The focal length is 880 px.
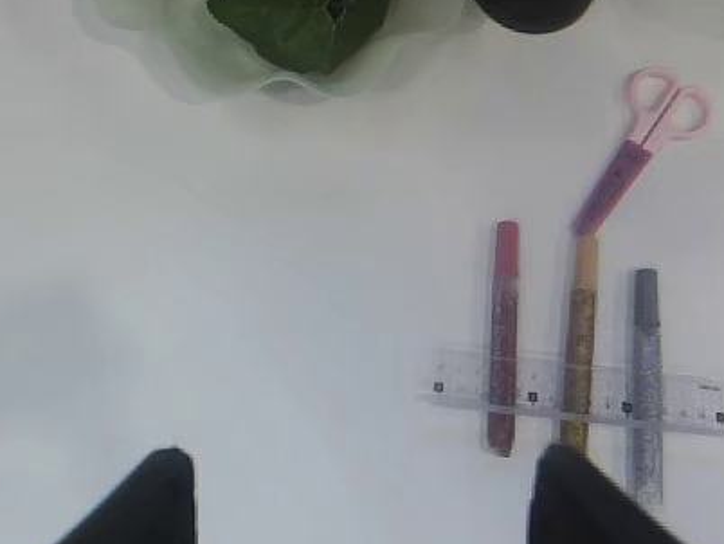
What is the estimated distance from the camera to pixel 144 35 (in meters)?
0.528

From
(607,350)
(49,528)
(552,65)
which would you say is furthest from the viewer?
(552,65)

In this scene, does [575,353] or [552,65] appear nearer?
[575,353]

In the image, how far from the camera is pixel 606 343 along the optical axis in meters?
0.489

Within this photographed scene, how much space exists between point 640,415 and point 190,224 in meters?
0.264

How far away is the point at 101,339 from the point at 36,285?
0.156 ft

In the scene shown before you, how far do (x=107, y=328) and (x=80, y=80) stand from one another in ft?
0.496

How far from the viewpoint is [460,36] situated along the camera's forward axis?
1.778 ft

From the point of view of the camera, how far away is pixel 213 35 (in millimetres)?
509

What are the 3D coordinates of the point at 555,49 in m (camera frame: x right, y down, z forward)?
(0.118, -0.135, 0.544)

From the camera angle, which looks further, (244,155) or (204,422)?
(244,155)

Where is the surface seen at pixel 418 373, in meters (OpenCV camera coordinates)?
(0.031, 0.055, 0.478)

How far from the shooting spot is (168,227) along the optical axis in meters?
0.494

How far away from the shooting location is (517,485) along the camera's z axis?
0.464 m

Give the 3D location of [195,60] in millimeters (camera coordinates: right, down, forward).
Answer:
(-91, -116, 486)

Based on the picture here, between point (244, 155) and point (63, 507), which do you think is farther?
point (244, 155)

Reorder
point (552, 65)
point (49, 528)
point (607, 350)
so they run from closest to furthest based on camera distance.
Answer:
point (49, 528) → point (607, 350) → point (552, 65)

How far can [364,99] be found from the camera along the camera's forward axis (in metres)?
0.526

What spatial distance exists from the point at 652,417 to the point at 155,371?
26.3 cm

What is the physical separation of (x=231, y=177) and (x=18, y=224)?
11.9cm

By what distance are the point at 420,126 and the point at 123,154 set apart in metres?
0.173

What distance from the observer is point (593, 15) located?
553 millimetres

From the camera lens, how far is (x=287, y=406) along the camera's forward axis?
46.8 centimetres
